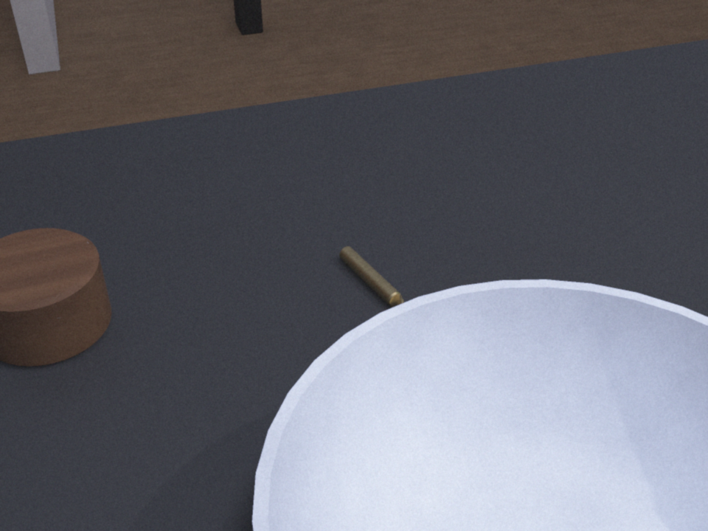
the surface at (518,363) depth estimate (centimeters)	22.7
camera-to-cylinder @ (50,296) distance (centimeters)	24.5
camera-to-surface at (632,99) distance (centimeters)	38.7
closest between the surface at (392,6) and the surface at (205,143)	surface at (205,143)
